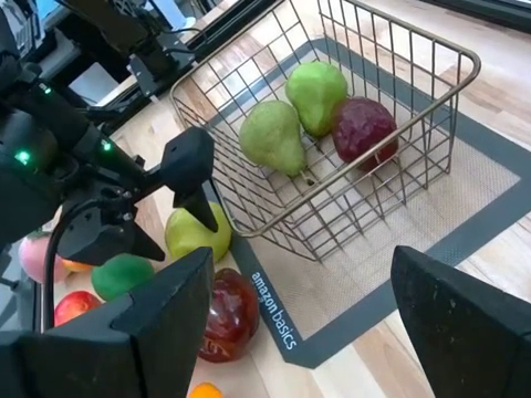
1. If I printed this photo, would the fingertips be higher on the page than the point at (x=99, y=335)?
yes
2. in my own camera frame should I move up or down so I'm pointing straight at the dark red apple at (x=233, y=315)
down
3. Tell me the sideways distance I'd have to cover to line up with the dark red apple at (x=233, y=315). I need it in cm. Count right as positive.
-4.5
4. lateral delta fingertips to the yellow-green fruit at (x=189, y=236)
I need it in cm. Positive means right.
-10.3
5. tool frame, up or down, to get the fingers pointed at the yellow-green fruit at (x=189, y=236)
down
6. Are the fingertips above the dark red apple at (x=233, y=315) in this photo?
yes
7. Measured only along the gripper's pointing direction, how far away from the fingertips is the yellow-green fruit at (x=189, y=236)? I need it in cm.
25.9
